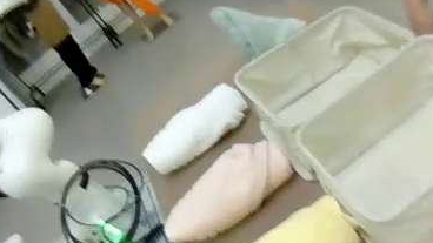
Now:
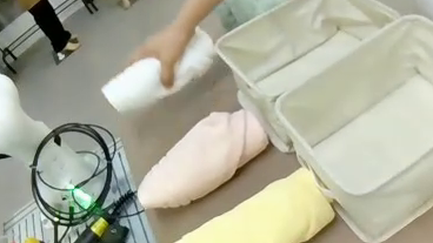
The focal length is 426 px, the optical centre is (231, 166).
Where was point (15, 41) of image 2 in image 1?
[42, 78]
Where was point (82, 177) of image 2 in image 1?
[112, 212]
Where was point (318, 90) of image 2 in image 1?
[337, 118]
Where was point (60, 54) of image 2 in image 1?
[87, 89]
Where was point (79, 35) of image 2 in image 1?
[105, 70]
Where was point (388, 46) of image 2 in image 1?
[405, 68]
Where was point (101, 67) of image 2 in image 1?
[128, 101]
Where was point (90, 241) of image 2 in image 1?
out of view
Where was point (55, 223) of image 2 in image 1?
out of view
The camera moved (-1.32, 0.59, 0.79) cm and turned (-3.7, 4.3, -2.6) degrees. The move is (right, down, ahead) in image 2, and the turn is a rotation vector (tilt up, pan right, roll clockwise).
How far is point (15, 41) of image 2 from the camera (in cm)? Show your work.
Match in image 1: (42, 78)
Lens distortion: too large to triangulate
Depth by eye ≈ 427.5 cm
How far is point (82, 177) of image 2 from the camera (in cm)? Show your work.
Match in image 1: (112, 212)
Lens distortion: too large to triangulate
Depth by eye ≈ 105.2 cm
